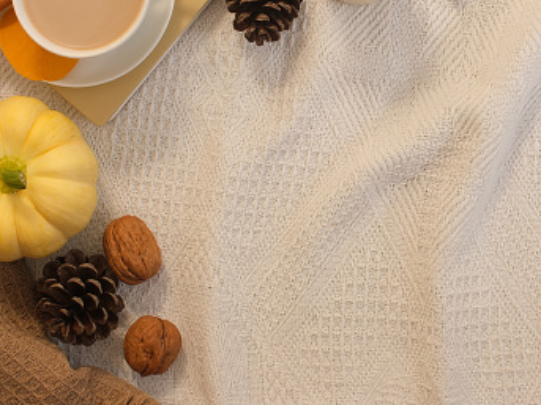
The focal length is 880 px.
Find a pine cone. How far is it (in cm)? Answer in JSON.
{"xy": [78, 298], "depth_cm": 64.1}
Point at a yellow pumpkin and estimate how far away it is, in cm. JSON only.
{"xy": [14, 178], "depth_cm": 59.9}
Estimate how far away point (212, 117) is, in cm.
68.8
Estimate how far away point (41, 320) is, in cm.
66.0
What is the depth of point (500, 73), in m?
0.69
